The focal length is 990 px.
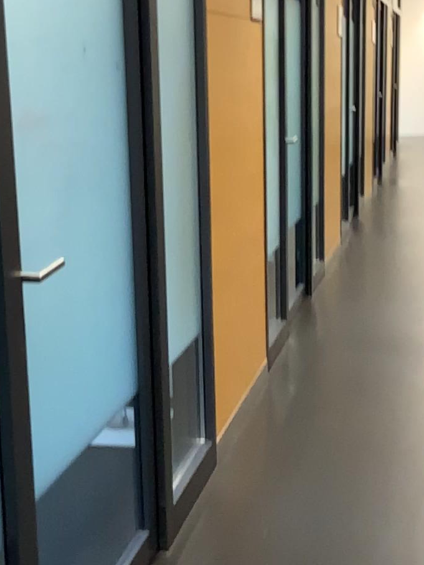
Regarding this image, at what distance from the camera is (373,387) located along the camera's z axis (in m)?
4.32

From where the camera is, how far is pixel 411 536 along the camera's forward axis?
2.99 metres

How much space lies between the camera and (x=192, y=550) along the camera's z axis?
2.92 meters

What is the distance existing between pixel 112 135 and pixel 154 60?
0.27 m

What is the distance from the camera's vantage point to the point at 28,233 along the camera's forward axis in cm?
201

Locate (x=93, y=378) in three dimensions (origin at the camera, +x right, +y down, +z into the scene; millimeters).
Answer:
(-298, 241, 2501)

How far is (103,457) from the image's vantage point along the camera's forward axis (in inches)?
141

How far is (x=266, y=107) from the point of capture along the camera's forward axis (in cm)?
434

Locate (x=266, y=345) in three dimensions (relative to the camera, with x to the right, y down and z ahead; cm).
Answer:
(26, 29, 466)

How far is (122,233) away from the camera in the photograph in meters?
2.65

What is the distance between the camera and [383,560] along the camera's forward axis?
9.39 ft

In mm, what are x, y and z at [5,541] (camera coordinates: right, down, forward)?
(-393, 492, 1886)

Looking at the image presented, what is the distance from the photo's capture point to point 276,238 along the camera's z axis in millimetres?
4666
